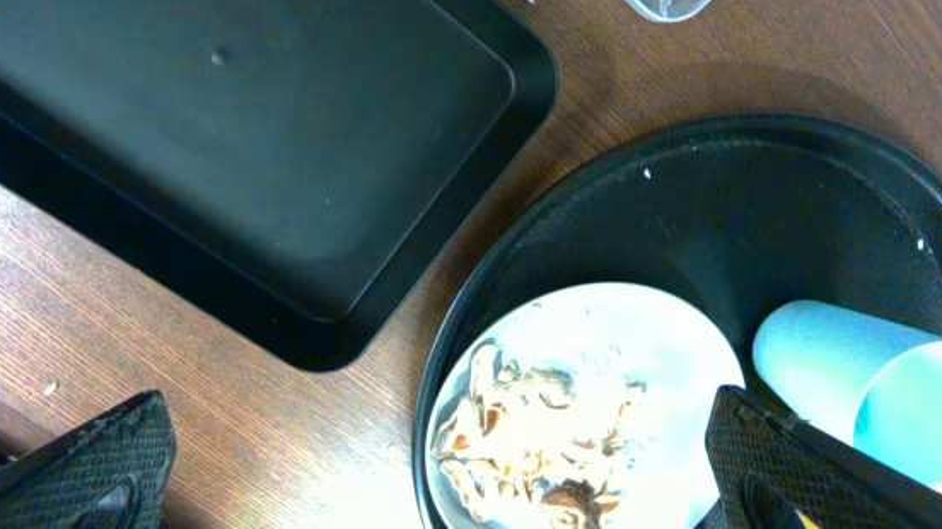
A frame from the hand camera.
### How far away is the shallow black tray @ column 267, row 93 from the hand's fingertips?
22 cm.

